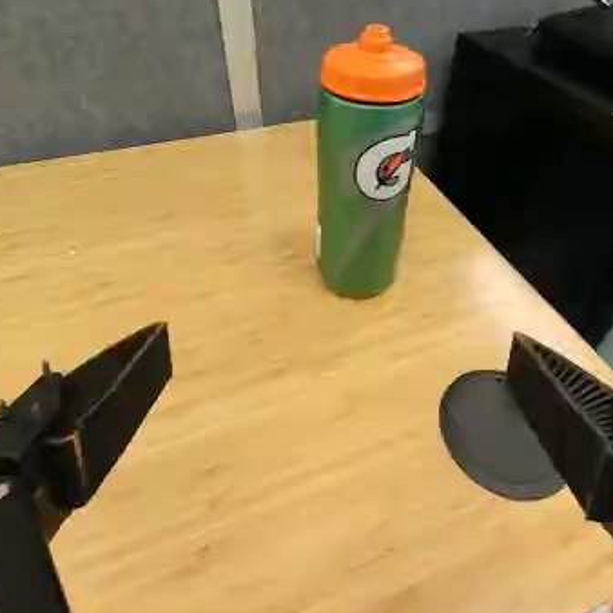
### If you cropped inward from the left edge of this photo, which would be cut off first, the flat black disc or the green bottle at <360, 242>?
The green bottle.

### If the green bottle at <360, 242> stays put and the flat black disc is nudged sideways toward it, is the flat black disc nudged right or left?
Left.

